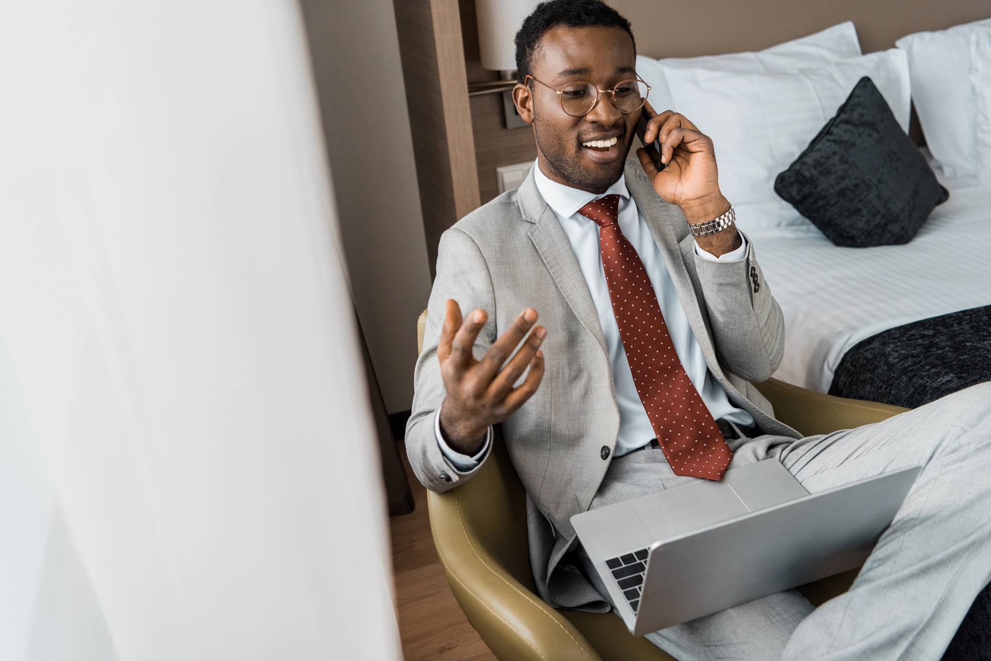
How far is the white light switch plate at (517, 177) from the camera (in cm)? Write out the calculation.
Edges: (496, 170), (533, 163)
Actual size ≈ 11.4 cm
Size in the image = √((533 - 496)² + (170 - 163)²) = 38 px
Focal length ≈ 710 px
Depth = focal length · actual size / size in the image = 710 · 11.4 / 38 = 213.0 cm
